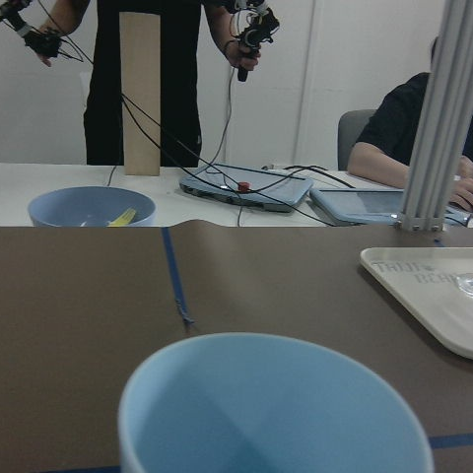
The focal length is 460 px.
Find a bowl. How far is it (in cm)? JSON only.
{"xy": [94, 206], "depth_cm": 80.6}
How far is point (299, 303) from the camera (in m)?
0.50
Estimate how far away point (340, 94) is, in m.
2.58
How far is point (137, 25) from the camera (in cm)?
108.4
